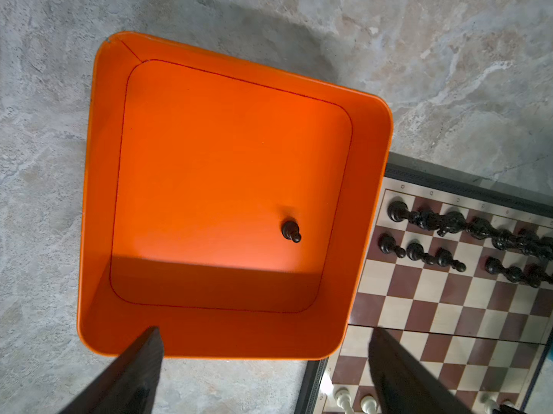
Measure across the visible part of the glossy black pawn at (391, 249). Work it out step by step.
Actual span ≈ 2.4 cm
Edges: (380, 236), (399, 258)
Apparent span = √((399 - 380)² + (258 - 236)²) = 29 px
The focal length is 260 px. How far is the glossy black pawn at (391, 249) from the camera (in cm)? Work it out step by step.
Depth = focal length × actual span / apparent span = 260 × 2.4 / 29 = 21.5 cm
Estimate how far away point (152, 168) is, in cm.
20.1
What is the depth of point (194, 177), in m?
0.21
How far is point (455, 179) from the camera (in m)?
0.26
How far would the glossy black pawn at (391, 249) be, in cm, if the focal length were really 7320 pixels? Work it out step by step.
Depth = focal length × actual span / apparent span = 7320 × 2.4 / 29 = 605.8 cm
